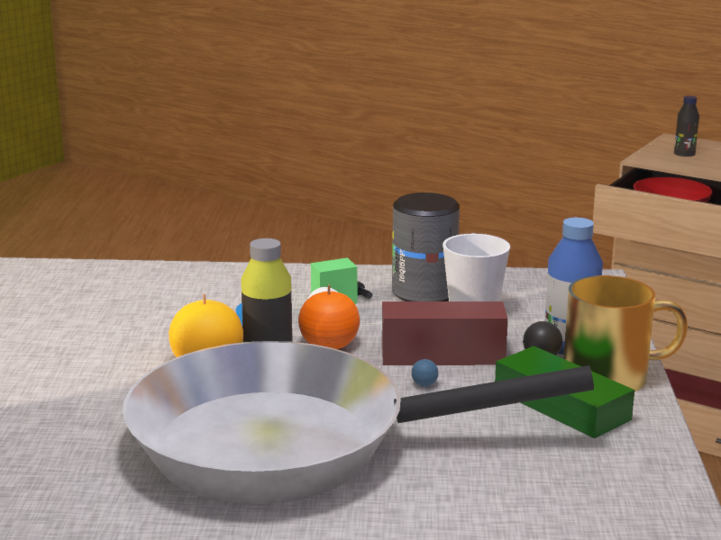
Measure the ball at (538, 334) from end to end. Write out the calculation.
Actual span ≈ 3.7 cm
Edges: (525, 332), (562, 340)
Span in pixels = √((562 - 525)² + (340 - 332)²) = 38 px
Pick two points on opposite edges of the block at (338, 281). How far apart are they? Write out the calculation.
Actual span ≈ 5.0 cm
Edges: (311, 281), (356, 281)
Span in pixels = 356 - 311 = 45 px
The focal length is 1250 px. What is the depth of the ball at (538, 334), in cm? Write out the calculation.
Distance = focal length × actual span / span in pixels = 1250 × 3.7 / 38 = 121.7 cm
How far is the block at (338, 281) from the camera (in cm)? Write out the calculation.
Distance = focal length × actual span / span in pixels = 1250 × 5.0 / 45 = 138.9 cm
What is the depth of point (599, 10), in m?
3.549
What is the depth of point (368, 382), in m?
1.142
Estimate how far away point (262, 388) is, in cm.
118.4
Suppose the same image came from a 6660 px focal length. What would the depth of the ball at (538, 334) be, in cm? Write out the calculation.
Distance = focal length × actual span / span in pixels = 6660 × 3.7 / 38 = 648.5 cm
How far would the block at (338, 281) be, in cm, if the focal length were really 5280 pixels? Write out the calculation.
Distance = focal length × actual span / span in pixels = 5280 × 5.0 / 45 = 586.7 cm
